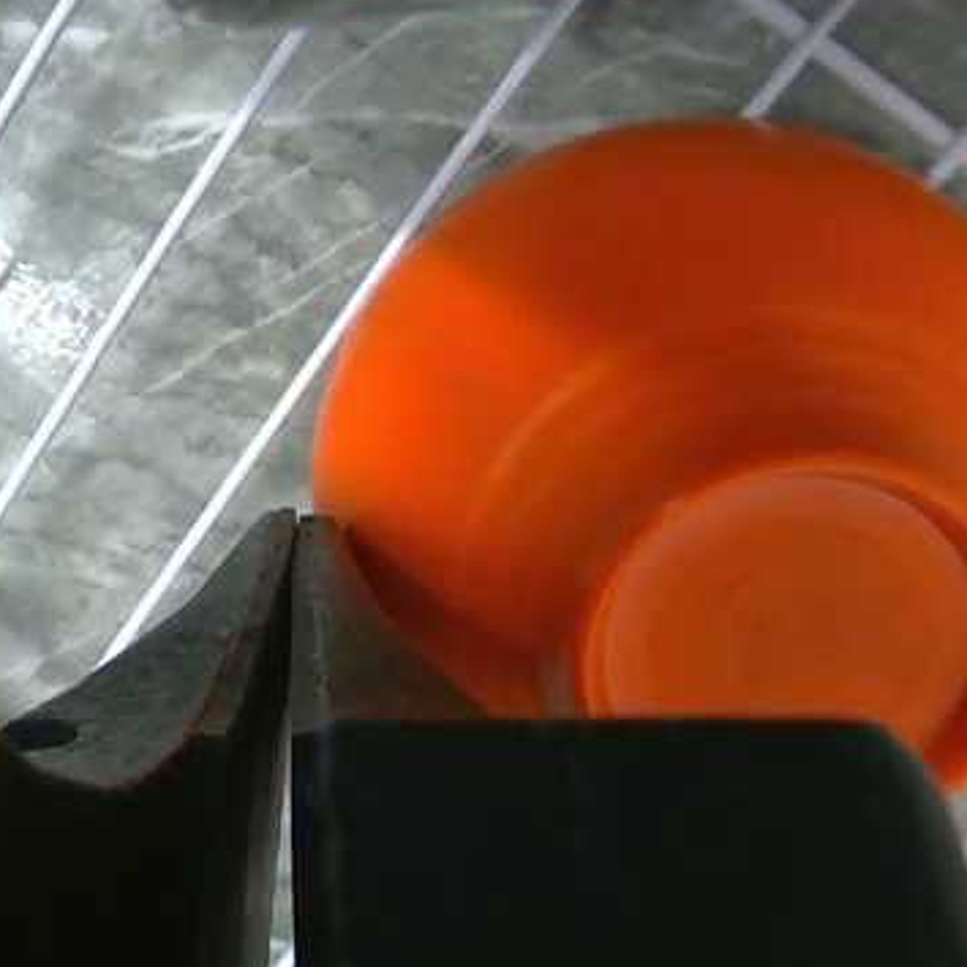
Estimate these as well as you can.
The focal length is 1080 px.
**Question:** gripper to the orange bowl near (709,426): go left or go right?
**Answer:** right

